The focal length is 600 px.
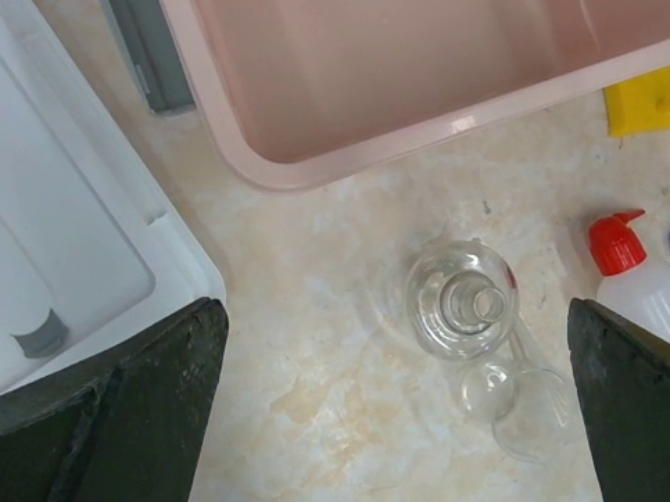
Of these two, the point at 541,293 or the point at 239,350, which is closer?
the point at 239,350

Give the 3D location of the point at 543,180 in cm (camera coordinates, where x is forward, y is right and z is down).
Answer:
(43.9, 15.7, -5.3)

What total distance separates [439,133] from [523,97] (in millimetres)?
48

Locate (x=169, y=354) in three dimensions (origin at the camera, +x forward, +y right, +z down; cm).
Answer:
(11.7, -3.1, 1.9)

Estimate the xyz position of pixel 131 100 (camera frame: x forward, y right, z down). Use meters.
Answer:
(0.399, -0.131, -0.098)

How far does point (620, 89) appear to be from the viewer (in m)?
0.434

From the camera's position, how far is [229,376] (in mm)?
404

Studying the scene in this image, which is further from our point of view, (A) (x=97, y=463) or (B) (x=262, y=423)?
(B) (x=262, y=423)

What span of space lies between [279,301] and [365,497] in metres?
0.147

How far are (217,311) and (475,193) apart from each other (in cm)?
31.8

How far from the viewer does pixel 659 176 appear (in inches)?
17.84

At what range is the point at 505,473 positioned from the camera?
1.408ft

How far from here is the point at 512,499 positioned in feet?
1.410

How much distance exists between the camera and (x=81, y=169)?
15.30 inches

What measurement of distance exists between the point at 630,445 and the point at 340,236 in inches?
12.53

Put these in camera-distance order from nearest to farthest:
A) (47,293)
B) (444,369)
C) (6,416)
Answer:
(6,416) → (47,293) → (444,369)

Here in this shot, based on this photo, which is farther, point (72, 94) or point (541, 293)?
point (541, 293)

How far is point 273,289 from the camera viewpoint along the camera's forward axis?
409mm

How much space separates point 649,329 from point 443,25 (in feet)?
0.863

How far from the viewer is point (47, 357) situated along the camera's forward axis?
385 mm

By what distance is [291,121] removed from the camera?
0.410 m

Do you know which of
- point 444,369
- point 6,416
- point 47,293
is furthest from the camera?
point 444,369

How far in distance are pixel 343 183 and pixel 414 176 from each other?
51mm
